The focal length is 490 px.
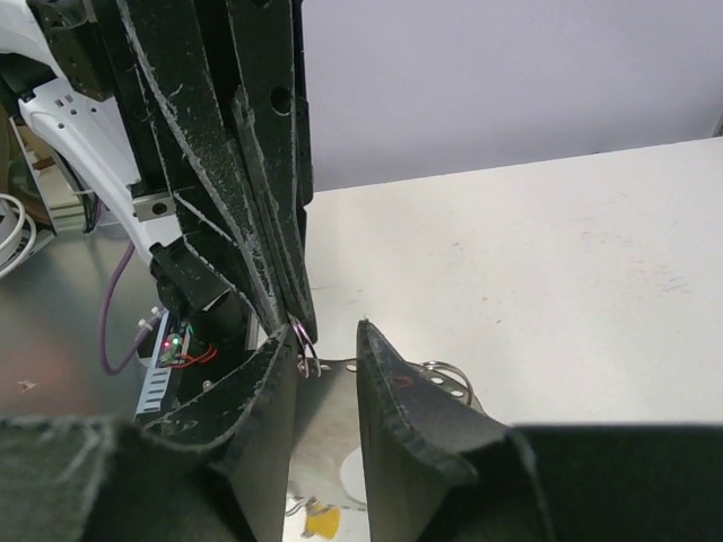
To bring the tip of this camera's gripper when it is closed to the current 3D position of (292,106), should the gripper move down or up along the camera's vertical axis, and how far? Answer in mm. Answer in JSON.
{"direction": "up", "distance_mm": 77}

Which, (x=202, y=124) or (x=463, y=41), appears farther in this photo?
(x=463, y=41)

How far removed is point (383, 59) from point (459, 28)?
10.7 cm

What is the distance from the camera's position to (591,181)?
70.6 cm

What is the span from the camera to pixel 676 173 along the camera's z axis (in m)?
0.699

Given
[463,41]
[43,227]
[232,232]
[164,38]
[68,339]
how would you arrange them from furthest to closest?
[43,227], [463,41], [68,339], [232,232], [164,38]

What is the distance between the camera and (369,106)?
72.7 centimetres

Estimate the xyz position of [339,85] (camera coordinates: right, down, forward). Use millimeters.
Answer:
(-33, -267, 700)

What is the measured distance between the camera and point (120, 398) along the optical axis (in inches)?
20.48

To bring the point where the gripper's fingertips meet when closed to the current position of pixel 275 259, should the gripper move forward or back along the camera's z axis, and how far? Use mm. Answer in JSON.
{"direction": "forward", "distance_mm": 21}

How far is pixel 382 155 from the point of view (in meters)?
0.783

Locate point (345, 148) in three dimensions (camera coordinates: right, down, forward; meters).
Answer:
(-0.027, -0.193, 0.768)

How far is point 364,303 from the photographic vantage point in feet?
1.918

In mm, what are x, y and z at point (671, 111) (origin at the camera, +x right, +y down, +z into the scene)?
(478, -247, 781)

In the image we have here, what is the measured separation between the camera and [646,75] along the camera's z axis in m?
0.736

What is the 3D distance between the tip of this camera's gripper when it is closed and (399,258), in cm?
49.0

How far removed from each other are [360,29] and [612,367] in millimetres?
512

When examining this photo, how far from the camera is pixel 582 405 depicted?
46.5 centimetres

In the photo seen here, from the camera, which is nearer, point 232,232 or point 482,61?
point 232,232

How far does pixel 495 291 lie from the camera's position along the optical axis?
22.73 inches

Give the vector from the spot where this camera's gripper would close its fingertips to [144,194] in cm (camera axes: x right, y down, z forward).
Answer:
(-8.4, -5.2, 5.8)

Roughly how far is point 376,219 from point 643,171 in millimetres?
382

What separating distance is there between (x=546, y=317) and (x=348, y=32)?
44.5cm

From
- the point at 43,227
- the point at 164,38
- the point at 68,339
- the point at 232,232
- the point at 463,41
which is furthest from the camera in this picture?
the point at 43,227

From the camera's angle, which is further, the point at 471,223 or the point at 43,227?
the point at 43,227

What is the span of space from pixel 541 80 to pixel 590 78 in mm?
72

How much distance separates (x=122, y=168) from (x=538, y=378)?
1.483 ft
